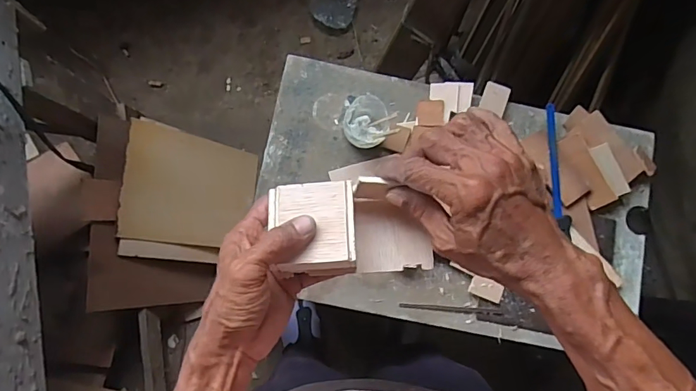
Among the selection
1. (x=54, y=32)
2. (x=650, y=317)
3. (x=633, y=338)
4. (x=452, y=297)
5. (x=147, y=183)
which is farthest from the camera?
(x=54, y=32)

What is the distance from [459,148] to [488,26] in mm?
875

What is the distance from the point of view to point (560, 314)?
0.945 ft

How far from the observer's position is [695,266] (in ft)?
3.550

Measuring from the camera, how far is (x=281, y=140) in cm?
66.4

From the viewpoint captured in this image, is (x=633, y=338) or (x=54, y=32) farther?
(x=54, y=32)

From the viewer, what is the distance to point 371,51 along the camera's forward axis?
4.152ft

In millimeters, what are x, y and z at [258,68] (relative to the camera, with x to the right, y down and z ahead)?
(-243, -345, 1241)

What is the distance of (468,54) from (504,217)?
985 mm

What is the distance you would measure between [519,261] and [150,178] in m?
0.884

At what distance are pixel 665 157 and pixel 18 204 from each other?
1.283 m

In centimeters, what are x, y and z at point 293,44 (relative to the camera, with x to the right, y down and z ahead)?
(-15.0, -41.4, 125.6)

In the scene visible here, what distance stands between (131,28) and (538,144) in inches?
43.14

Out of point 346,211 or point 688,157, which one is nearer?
point 346,211

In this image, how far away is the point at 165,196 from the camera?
1.011 m

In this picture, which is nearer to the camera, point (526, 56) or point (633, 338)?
point (633, 338)

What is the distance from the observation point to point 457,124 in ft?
1.077

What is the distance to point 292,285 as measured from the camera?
375 millimetres

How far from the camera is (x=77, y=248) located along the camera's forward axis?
3.748ft

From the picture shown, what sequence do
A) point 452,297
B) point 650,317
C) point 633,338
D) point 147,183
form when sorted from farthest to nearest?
point 147,183, point 650,317, point 452,297, point 633,338

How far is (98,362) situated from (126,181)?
0.408 m

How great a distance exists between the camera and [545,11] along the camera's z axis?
90.3cm

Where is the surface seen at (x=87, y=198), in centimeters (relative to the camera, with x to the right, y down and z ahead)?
(-52.1, 0.6, 91.6)
